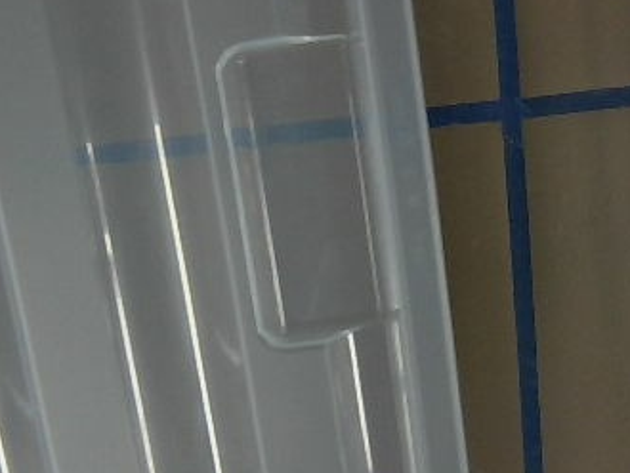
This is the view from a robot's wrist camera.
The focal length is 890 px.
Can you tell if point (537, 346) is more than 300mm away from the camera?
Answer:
yes
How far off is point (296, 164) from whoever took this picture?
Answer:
41.1cm
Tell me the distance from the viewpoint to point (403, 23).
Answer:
23.4cm
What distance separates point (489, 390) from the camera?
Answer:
45.8cm
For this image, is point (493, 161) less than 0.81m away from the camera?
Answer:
yes
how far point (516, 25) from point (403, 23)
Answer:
20.4cm
